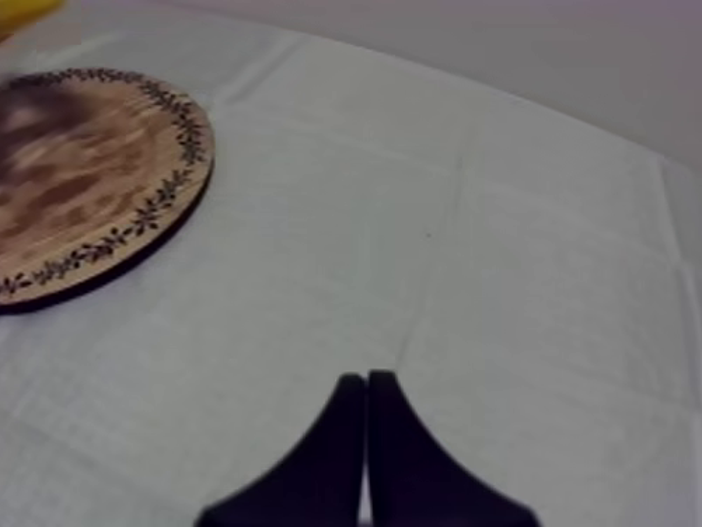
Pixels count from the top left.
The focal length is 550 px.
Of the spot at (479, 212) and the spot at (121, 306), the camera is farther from the spot at (479, 212).
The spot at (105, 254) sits 12.7 inches from the camera.
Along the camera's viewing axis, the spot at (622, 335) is 14.2 inches out.
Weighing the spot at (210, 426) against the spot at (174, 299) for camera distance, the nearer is the spot at (210, 426).
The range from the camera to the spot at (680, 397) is 12.9 inches.
